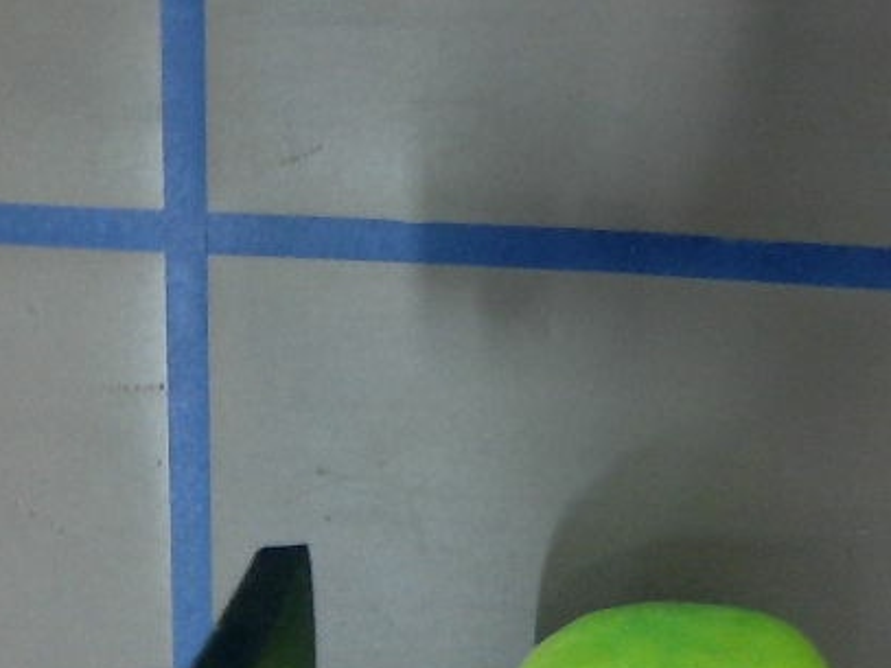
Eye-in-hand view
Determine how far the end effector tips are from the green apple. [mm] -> 58mm away.
